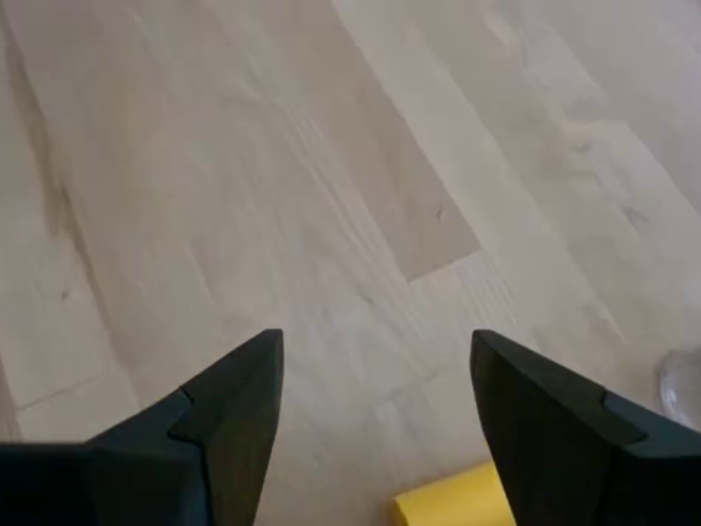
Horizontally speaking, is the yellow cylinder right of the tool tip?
Yes.

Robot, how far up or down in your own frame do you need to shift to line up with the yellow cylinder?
Down 9.8 centimeters.

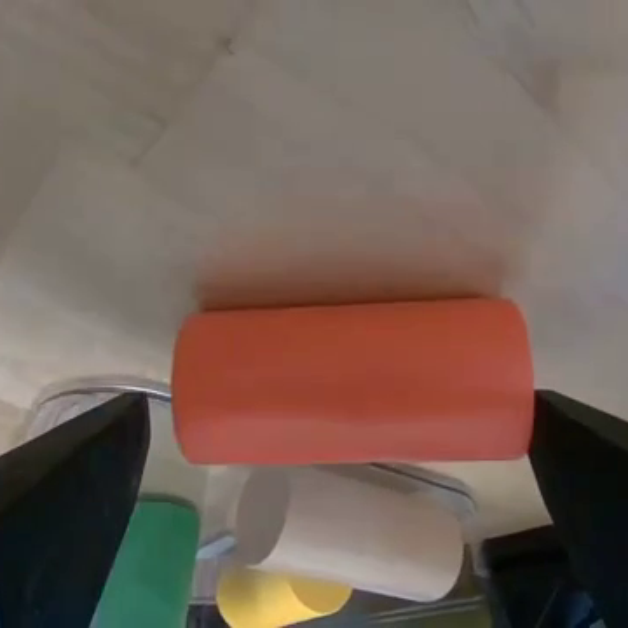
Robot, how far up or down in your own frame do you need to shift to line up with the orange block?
Up 1.3 centimeters.

